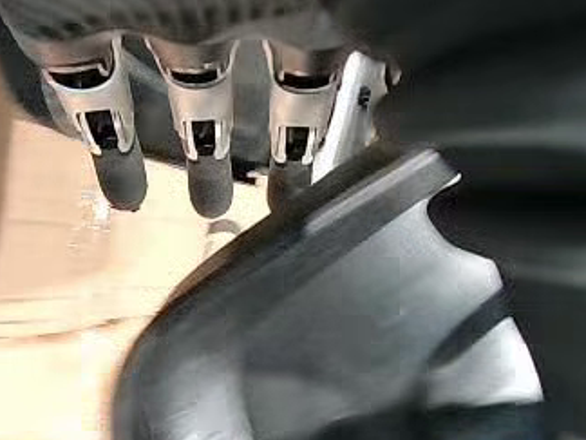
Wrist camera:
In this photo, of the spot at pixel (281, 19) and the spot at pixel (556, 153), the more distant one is the spot at pixel (281, 19).
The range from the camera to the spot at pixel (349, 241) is 5.5 inches.
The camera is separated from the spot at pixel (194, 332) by 4.7 inches.
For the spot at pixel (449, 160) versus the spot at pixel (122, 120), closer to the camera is the spot at pixel (449, 160).
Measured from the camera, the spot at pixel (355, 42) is 2.8 inches away.
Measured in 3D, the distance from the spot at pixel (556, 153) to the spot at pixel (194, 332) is 3.3 inches.
